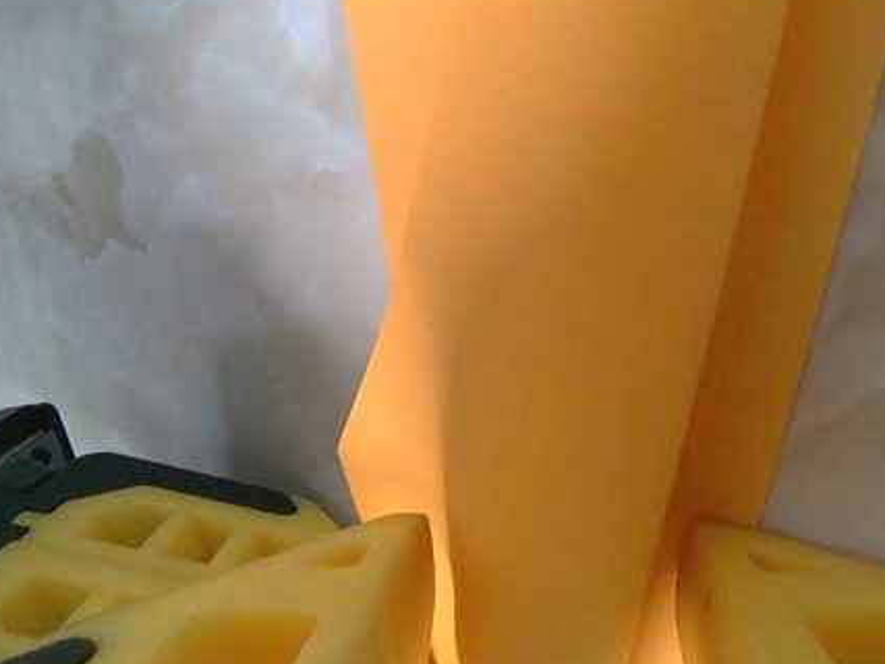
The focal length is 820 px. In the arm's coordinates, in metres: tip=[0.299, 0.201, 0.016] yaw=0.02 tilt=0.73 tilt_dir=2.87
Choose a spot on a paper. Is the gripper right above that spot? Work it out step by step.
Paper: at (610, 216)
Where the gripper would land: (571, 555)
Error right in the image ~ 0.009 m
Error up in the image ~ 0.042 m
Image right, in the arm's axes = (cos(yaw), sin(yaw)) = (cos(0.02), sin(0.02)) = (1.000, 0.020)
Image up, in the arm's axes = (-sin(yaw), cos(yaw)) = (-0.020, 1.000)
Move = error right * image right + error up * image up = 0.009 * (1.000, 0.020) + 0.042 * (-0.020, 1.000) = (0.008, 0.042) m
Target = tip + move = (0.299, 0.201) + (0.008, 0.042) = (0.307, 0.243) m
Distance to move = sqrt(0.008**2 + 0.042**2) = 0.043 m
Lined up (within 0.02 m)? 0.043 >= 0.02, so no
